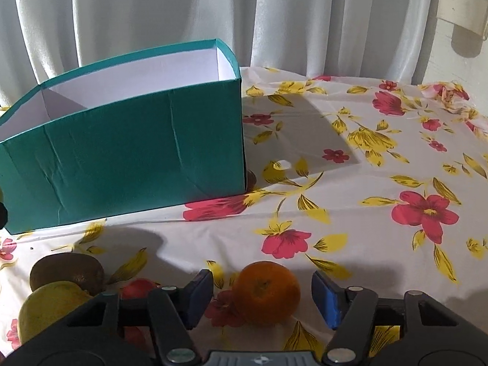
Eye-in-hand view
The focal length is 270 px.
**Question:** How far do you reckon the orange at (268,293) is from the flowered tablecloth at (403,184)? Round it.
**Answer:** 21cm

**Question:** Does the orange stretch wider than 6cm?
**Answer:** no

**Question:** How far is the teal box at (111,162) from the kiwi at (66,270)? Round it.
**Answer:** 9cm

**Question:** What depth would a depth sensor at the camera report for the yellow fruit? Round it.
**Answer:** 11cm

